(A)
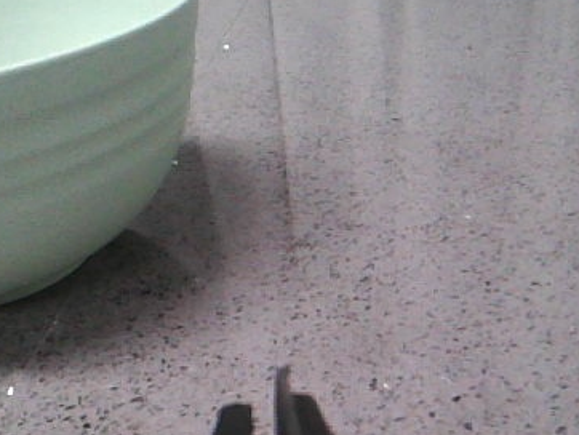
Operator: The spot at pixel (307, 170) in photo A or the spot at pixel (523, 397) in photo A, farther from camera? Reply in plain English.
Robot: The spot at pixel (307, 170) in photo A is the farther one.
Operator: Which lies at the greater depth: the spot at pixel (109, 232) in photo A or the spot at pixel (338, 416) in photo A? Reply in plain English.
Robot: That would be the spot at pixel (109, 232) in photo A.
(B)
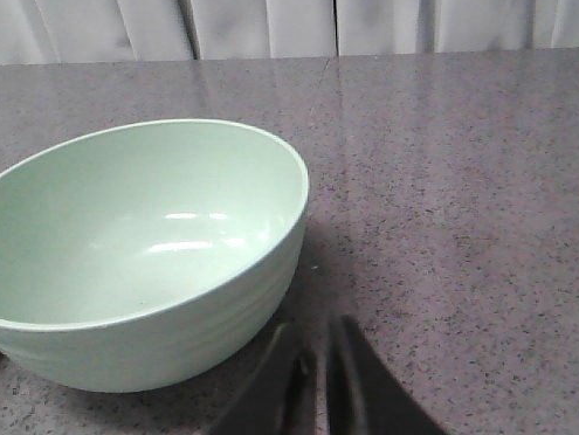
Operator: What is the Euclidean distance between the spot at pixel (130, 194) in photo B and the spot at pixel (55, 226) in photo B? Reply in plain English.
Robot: 53 millimetres or so.
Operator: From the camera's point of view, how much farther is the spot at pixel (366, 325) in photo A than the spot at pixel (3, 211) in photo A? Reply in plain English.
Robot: That's about 34 millimetres.
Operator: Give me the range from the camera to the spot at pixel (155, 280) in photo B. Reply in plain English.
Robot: Roughly 393 millimetres.
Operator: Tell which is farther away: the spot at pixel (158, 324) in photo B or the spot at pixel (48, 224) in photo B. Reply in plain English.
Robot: The spot at pixel (48, 224) in photo B is the farther one.
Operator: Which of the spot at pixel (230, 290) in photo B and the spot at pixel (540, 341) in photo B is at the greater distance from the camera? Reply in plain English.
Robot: I think the spot at pixel (540, 341) in photo B.
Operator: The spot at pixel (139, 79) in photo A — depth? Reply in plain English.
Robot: Roughly 236 millimetres.
